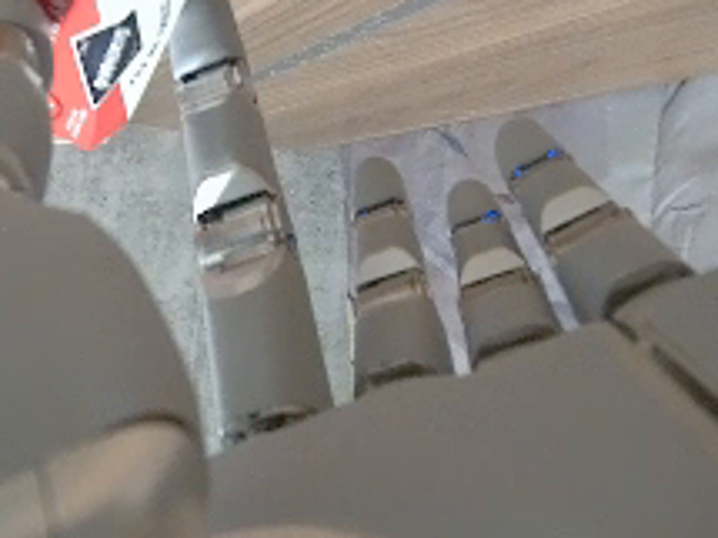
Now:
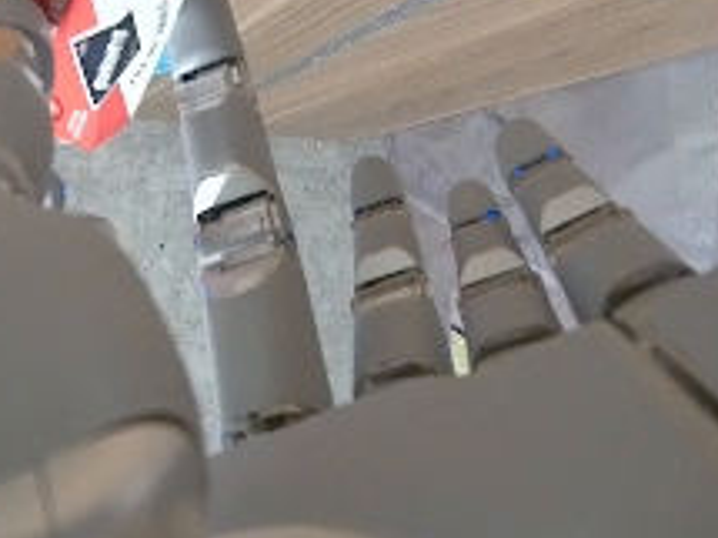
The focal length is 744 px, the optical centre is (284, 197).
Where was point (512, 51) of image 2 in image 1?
[462, 76]
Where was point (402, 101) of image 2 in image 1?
[356, 116]
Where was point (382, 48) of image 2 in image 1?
[337, 66]
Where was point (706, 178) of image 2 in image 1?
[638, 208]
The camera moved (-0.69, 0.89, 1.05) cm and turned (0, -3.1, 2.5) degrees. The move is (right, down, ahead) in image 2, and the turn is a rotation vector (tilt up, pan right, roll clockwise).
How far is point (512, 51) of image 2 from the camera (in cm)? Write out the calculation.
Match in image 1: (462, 76)
Lens distortion: small, but non-square pixels can throw off triangulation
Depth ≈ 60.4 cm
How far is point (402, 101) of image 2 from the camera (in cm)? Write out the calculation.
Match in image 1: (356, 116)
Lens distortion: small, but non-square pixels can throw off triangulation
Depth ≈ 81.0 cm
